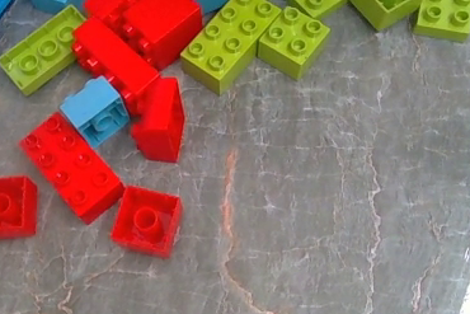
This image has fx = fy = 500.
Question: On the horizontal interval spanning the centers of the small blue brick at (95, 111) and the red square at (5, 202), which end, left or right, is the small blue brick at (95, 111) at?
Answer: right

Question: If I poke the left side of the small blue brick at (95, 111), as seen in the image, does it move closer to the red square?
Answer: no

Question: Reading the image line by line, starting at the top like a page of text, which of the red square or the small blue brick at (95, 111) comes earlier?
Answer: the small blue brick

